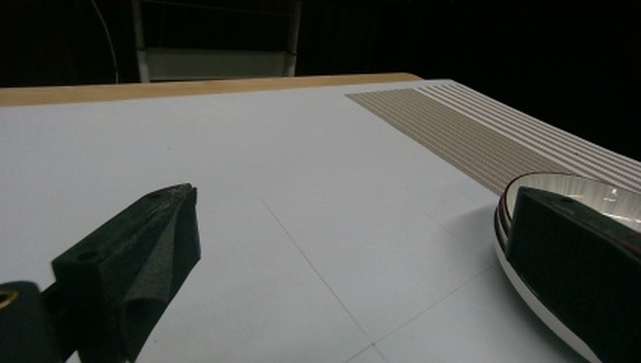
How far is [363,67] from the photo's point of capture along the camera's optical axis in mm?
1559

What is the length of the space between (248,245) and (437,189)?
19.1cm

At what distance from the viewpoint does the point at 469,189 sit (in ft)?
1.07

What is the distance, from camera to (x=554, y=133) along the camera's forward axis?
0.49 metres

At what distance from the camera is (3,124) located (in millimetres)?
277

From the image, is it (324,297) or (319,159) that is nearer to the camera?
(324,297)

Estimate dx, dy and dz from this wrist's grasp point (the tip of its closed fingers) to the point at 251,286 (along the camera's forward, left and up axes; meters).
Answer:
(0.078, 0.050, -0.054)

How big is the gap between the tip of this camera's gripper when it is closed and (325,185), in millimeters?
177

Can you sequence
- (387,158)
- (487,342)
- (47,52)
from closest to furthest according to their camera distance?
(487,342), (387,158), (47,52)

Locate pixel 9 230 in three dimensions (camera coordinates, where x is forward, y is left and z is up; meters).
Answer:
(0.193, 0.184, -0.029)

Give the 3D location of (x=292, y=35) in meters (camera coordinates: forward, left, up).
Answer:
(1.694, 0.146, 0.757)

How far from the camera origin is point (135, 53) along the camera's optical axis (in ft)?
4.57

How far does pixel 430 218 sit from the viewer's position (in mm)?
276

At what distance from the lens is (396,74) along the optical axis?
67.3 cm

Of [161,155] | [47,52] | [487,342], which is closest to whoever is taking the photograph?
[487,342]

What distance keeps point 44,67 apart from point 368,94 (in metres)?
1.39

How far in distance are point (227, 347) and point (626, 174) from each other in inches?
20.05

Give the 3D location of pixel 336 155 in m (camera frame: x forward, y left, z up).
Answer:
(0.337, -0.016, 0.028)

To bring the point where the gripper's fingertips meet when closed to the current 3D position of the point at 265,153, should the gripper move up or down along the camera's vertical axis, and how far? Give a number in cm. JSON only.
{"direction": "up", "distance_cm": 3.5}

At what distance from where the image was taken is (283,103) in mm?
422

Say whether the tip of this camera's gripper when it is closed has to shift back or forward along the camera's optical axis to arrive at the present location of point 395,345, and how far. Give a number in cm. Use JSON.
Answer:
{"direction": "forward", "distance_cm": 6.3}

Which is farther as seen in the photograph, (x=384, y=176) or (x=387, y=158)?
(x=387, y=158)

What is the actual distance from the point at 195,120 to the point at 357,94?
24.6cm

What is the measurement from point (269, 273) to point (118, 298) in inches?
5.84

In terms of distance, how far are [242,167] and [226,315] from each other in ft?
0.47

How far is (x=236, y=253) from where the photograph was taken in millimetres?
210
